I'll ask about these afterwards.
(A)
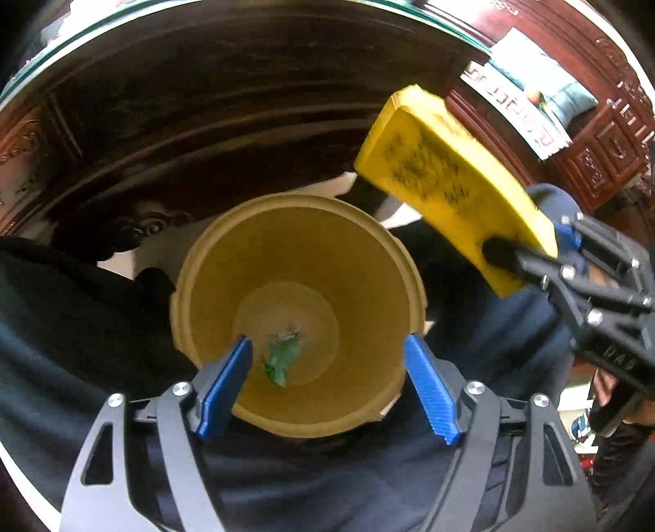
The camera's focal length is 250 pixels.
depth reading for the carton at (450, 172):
4 in
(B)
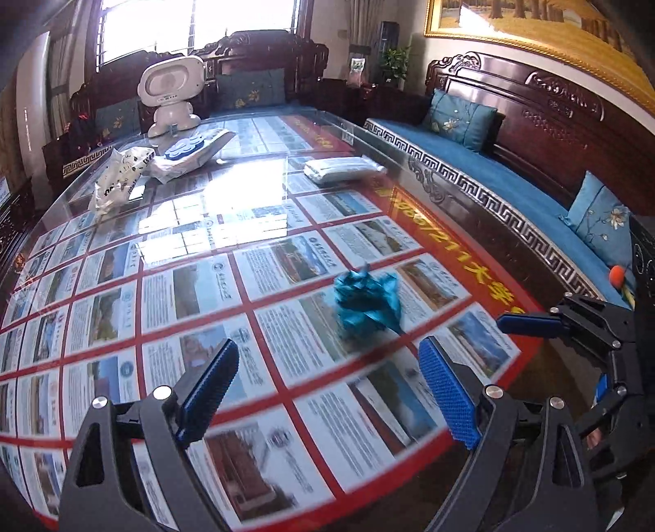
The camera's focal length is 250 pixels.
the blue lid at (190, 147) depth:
15 in
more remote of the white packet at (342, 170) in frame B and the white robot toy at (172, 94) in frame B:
the white robot toy
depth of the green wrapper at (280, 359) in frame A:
18 in
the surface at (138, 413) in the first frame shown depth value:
2 in
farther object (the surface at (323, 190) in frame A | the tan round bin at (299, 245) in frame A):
the surface at (323, 190) in frame A
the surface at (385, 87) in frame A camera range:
10 in
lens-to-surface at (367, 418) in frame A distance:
9 in
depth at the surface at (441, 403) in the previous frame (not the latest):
3 in
